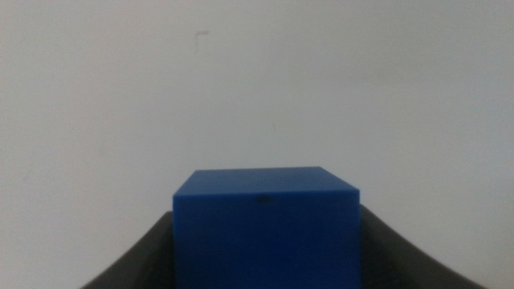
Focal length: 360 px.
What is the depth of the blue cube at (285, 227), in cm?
10.5
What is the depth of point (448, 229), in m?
0.238
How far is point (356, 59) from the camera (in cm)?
22.8
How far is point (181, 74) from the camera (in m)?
0.229
